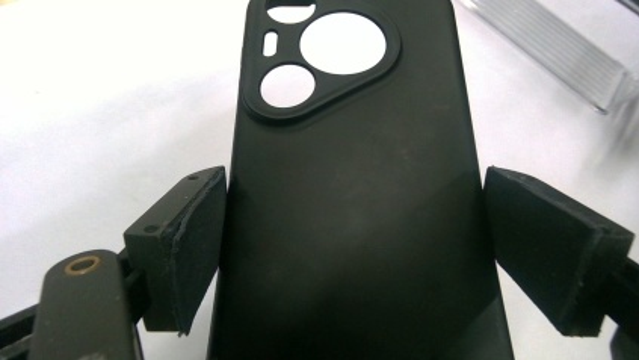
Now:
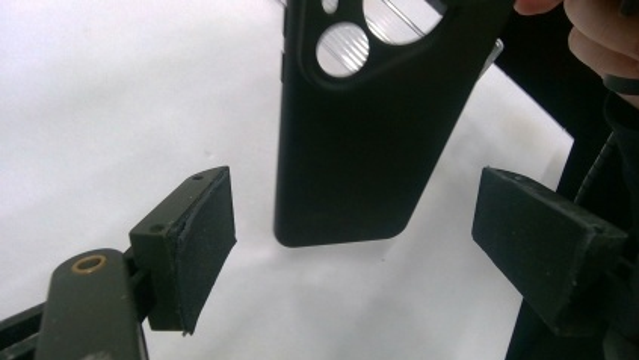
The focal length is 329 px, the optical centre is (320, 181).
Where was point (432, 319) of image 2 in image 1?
out of view
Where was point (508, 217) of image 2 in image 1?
on the gripper
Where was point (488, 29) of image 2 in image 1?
moved
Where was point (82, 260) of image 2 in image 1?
on the gripper
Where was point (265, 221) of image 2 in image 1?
hidden
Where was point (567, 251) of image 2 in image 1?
on the gripper
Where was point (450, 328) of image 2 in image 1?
out of view
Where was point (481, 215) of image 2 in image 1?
on the gripper
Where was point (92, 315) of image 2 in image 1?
on the gripper
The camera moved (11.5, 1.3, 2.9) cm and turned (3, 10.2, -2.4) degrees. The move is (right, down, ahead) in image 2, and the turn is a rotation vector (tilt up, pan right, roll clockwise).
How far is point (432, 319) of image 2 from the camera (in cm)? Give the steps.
In image 1: out of view, so can't triangulate
Depth ≈ 22.7 cm
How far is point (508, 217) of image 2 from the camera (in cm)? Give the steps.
In image 1: it moves with the camera, so can't triangulate
Depth ≈ 8.8 cm
